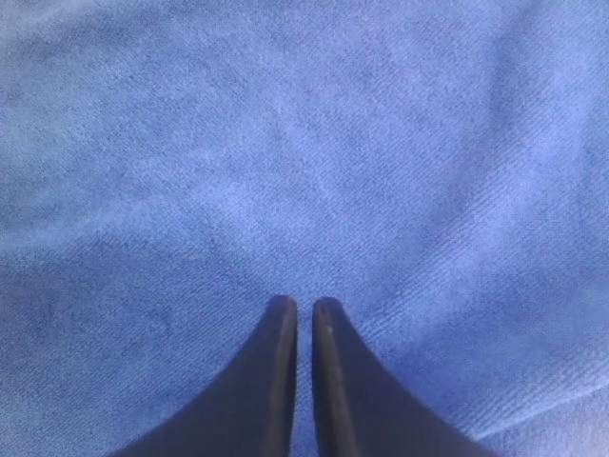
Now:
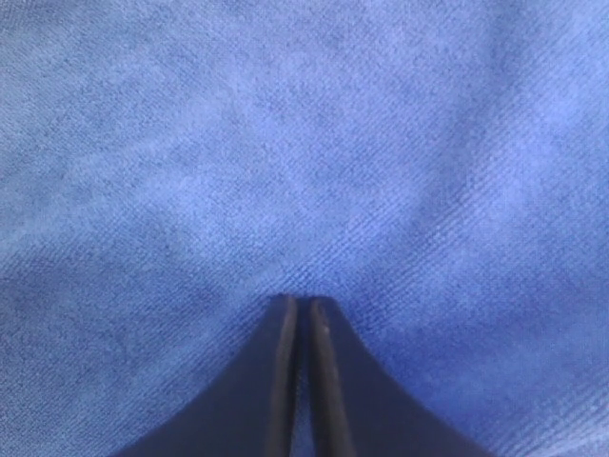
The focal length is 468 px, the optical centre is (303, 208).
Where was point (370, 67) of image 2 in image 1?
[390, 102]
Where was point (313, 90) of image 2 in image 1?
[346, 118]
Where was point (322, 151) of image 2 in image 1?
[349, 166]
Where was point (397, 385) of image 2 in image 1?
on the gripper
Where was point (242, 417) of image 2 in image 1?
on the gripper
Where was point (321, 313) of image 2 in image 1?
on the gripper
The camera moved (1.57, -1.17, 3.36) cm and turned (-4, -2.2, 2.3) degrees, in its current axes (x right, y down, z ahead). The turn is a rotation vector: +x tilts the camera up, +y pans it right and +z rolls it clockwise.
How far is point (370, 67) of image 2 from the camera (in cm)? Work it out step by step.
Match in image 1: (390, 102)
Lens distortion: small
Corrected for the turn = (390, 102) rotated by (4, 2.2, -2.3) degrees = (405, 62)
Parallax in x = 405 − 370 = 35 px
Pixels from centre = 405 − 303 = 102 px
Depth = (focal length × move right − pixels from centre × move ahead) ÷ parallax = (468 × 1.57 − 102 × 3.36) ÷ 35 = (734.76 − 342.72) ÷ 35 = 392.04 ÷ 35 = 11.2 cm
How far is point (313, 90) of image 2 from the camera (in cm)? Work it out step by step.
Match in image 1: (346, 118)
Lens distortion: small
Corrected for the turn = (346, 118) rotated by (4, 2.2, -2.3) degrees = (361, 81)
Parallax in x = 361 − 313 = 48 px
Pixels from centre = 361 − 303 = 58 px
Depth = (focal length × move right − pixels from centre × move ahead) ÷ parallax = (468 × 1.57 − 58 × 3.36) ÷ 48 = (734.76 − 194.88) ÷ 48 = 539.88 ÷ 48 = 11.2 cm
